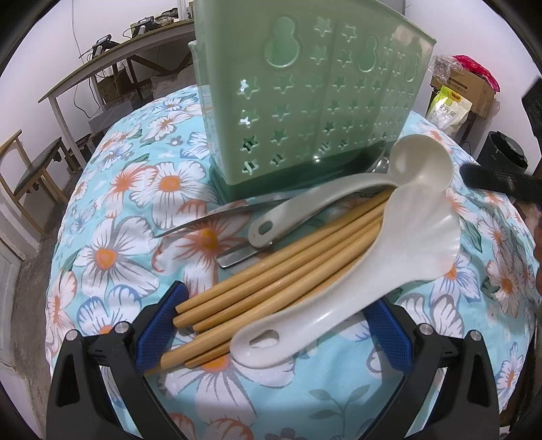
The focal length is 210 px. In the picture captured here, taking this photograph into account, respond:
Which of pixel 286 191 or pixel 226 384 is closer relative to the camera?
pixel 226 384

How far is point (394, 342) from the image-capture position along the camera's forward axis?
0.07 m

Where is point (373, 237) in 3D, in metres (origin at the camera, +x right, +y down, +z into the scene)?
(0.056, 0.005, 0.107)

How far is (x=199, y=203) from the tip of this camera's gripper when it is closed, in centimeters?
7.1

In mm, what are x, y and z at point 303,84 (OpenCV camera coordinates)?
(16, -77, 90)

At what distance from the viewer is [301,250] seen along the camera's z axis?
0.11m

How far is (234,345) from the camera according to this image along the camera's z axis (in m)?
0.08

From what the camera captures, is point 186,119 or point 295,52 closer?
point 295,52

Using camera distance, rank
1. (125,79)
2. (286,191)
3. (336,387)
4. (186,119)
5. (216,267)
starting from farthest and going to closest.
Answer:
(125,79), (186,119), (286,191), (216,267), (336,387)

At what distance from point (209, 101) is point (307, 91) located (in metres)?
0.05

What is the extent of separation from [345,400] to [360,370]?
16mm

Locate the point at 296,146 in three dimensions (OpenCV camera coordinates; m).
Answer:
(0.015, -0.053, 0.126)

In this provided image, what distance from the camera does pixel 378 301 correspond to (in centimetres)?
8.6

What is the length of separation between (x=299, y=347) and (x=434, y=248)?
10.5 centimetres

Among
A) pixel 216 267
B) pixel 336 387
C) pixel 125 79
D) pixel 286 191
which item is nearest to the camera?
pixel 336 387

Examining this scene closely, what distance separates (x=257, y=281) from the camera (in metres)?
0.10

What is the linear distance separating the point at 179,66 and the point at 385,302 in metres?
1.94

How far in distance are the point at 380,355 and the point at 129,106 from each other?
52.70 inches

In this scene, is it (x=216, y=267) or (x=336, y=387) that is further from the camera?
(x=216, y=267)

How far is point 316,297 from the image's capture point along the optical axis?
0.09 metres

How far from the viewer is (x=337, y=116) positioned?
11.9 centimetres

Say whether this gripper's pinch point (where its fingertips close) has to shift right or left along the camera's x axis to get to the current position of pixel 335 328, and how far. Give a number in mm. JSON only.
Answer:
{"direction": "right", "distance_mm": 31}

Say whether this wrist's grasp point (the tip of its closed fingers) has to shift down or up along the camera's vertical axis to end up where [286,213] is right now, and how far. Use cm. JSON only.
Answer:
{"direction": "up", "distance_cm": 4.4}

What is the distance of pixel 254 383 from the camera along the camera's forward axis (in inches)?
2.95

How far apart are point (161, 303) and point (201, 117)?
0.745 feet

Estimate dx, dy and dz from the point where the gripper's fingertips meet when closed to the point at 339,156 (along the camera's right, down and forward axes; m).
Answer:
(0.054, -0.092, 0.022)

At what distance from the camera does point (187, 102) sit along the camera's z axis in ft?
0.87
